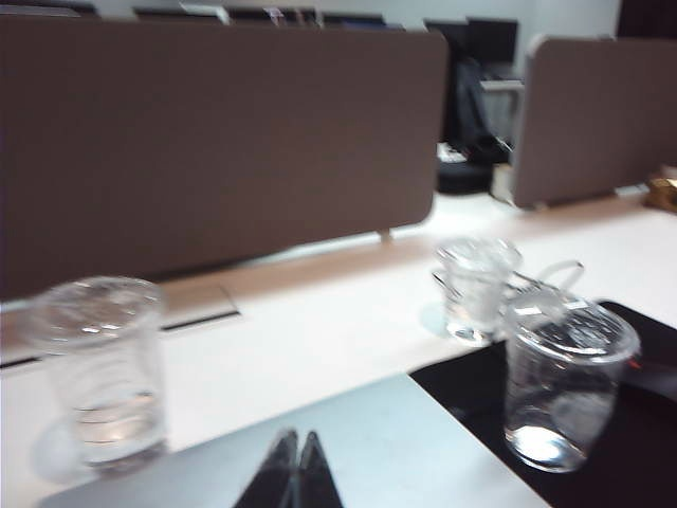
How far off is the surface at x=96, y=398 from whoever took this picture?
About 0.341 metres
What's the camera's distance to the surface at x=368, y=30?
About 0.695 metres
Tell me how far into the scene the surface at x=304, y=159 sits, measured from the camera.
About 0.724 metres
